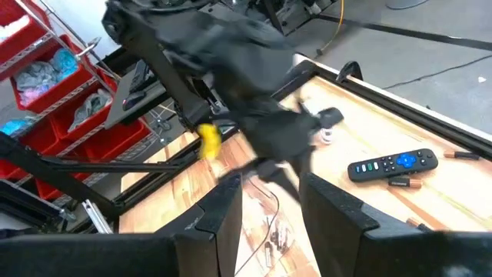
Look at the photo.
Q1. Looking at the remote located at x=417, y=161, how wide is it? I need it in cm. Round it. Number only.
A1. 4

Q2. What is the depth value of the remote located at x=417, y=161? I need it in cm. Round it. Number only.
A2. 42

